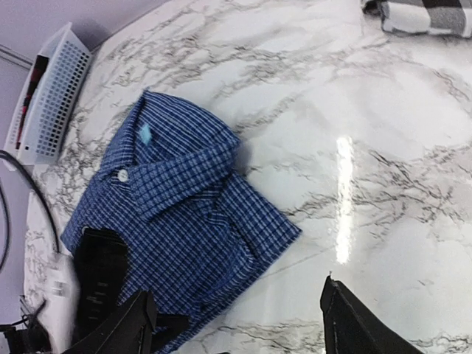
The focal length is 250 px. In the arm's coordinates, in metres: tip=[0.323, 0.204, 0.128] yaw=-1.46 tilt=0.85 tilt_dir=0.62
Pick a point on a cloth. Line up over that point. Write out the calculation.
Cloth: pixel (202, 235)
Spot straight below the gripper: (302, 268)
Error right in the image ≈ -0.084 m
Error up in the image ≈ 0.031 m
Image right, in the arm's axes = (cos(yaw), sin(yaw)) = (cos(-1.46), sin(-1.46)) = (0.111, -0.994)
Image up, in the arm's axes = (-sin(yaw), cos(yaw)) = (0.994, 0.111)
Move = error right · image right + error up · image up = -0.084 · (0.111, -0.994) + 0.031 · (0.994, 0.111) = (0.021, 0.087) m
Target = tip + move = (0.323, 0.204) + (0.021, 0.087) = (0.344, 0.291) m
Distance to move = √(0.021² + 0.087²) = 0.089 m
Already lined up (within 0.02 m)? 0.089 ≥ 0.02, so no
